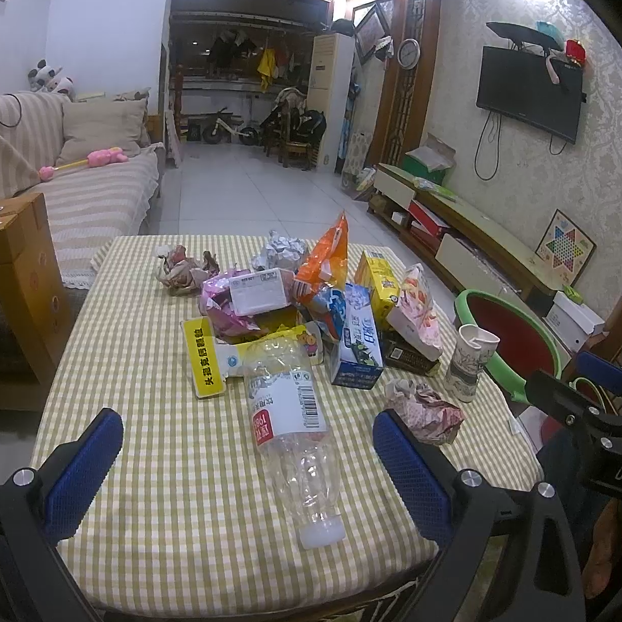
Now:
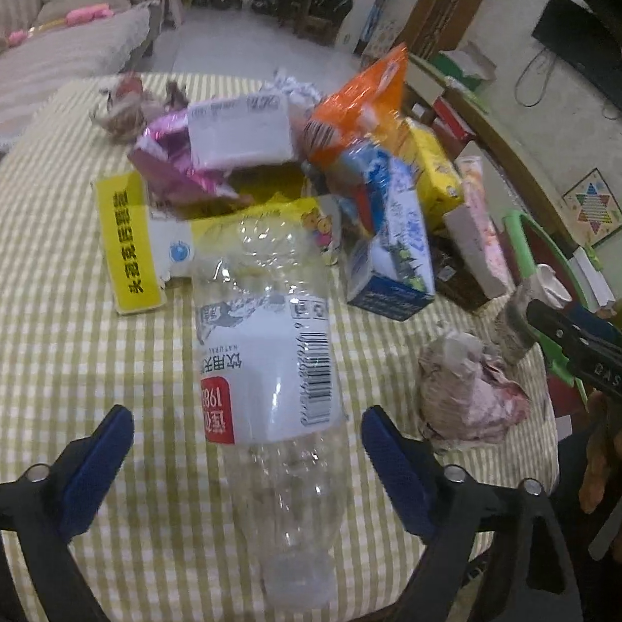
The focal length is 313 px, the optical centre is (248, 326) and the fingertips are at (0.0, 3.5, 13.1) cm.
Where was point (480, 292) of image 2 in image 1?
[425, 359]
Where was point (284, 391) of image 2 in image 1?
[294, 412]
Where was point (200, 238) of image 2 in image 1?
[245, 353]
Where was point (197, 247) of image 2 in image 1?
[243, 359]
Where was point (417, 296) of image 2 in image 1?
[371, 369]
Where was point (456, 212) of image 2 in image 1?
[392, 312]
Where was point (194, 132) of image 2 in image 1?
[233, 295]
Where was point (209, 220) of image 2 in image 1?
[247, 343]
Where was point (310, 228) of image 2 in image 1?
[302, 342]
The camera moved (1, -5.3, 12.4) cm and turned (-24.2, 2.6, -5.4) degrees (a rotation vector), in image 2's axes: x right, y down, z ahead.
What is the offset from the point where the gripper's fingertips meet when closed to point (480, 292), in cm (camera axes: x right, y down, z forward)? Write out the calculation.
Match in image 1: (425, 359)
Lens distortion: too large to triangulate
Depth by eye ≈ 20.0 cm
Right of the camera ≈ 18.8 cm
Down from the camera ≈ -2.8 cm
From the fingertips = (right, down, depth) - fingertips = (18.8, -2.8, 20.0) - (0.0, 3.5, 13.1) = (18.8, -6.3, 6.9) cm
Between the fingers? no
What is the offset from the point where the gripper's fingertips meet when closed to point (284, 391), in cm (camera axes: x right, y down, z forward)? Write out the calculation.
Match in image 1: (294, 412)
Lens distortion: small
With the camera's turn undone = (294, 412) rotated by (24.2, -2.6, 5.4) degrees = (277, 281)
Parallax in y = 281 - 391 = -110 px
Pixels from centre = 281 - 326 = -45 px
Depth = (focal length × move down - pixels from centre × move ahead) / parallax = (313 × (-5.3) - (-45) × 12.4) / (-110) = (-1658.9 - (-558)) / (-110) = -1100.9 / (-110) = 10.0 cm
Right of the camera = (x - centre x) × depth / focal length = (284 - 248) × 10.0 / 313 = 1.2 cm
Down from the camera = (y - centre y) × depth / focal length = (391 - 326) × 10.0 / 313 = 2.1 cm
From the fingertips = (right, down, depth) - fingertips = (1.2, 2.1, 10.0) - (0.0, 3.5, 13.1) = (1.2, -1.4, -3.1) cm
Between the fingers? no
